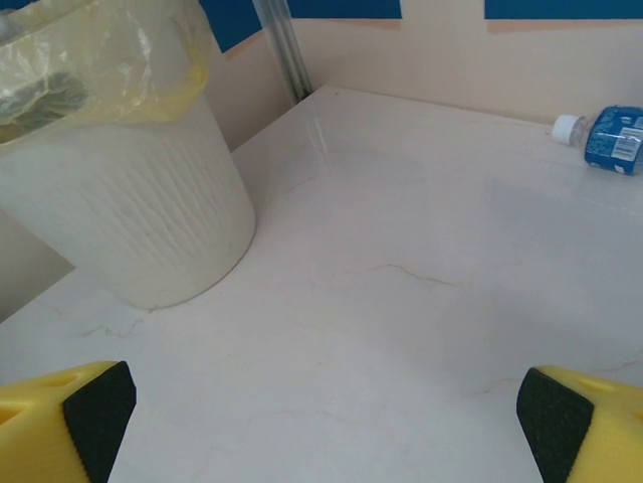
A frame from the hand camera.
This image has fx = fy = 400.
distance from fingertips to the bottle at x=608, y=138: 44cm
